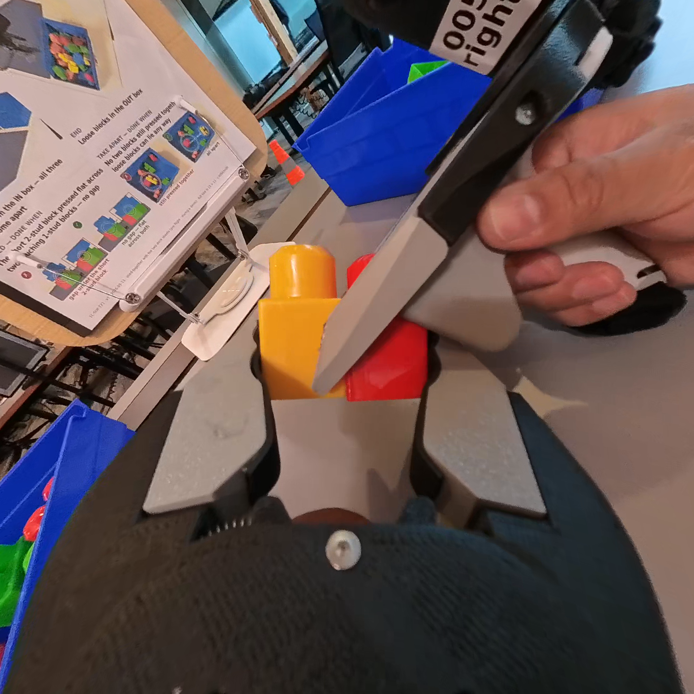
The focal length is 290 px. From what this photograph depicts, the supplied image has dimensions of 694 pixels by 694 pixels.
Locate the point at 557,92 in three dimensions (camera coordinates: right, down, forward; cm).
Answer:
(5.5, -6.6, 7.6)

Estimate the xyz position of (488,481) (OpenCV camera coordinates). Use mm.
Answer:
(31, 30, 64)

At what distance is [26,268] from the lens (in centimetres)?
26.7

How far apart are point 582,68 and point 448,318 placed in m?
0.083

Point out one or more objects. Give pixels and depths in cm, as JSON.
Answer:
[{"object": "wooden board", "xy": [112, 150], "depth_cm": 29.1}, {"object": "red block", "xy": [390, 364], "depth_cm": 10.9}, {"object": "orange block", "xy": [292, 338], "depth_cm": 11.1}]

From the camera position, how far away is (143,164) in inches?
12.01

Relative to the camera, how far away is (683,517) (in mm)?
107

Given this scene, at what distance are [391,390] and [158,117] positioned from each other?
0.391 meters

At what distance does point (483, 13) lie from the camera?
11.5 cm

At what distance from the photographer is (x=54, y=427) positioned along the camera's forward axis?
0.915 ft

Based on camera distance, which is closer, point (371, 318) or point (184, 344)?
point (371, 318)

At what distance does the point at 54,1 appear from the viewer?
0.257 meters

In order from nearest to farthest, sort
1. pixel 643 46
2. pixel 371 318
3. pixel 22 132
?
pixel 371 318
pixel 643 46
pixel 22 132

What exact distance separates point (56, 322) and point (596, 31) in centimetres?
40.8

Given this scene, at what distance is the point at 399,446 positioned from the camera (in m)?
0.184

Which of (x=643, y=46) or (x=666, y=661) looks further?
(x=643, y=46)

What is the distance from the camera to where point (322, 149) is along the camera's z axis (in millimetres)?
343

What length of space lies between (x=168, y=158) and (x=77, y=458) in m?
0.306
